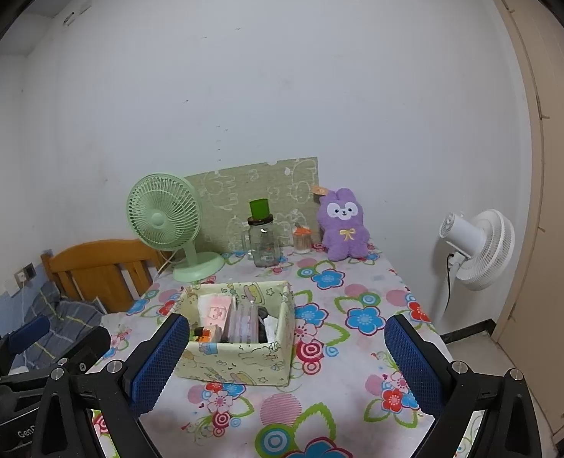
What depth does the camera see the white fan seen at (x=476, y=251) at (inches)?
Looks like 22.5 inches.

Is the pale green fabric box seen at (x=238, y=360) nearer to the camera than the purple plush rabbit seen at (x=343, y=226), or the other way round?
The pale green fabric box is nearer.

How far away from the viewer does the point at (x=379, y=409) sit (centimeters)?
It's 22.4 centimeters away.

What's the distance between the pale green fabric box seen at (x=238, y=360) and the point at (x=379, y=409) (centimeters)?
I get 20.4 centimeters.

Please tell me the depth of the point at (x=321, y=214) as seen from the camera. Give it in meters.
Depth: 0.691 meters.

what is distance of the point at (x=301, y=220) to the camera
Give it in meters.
It's about 0.773 meters away.

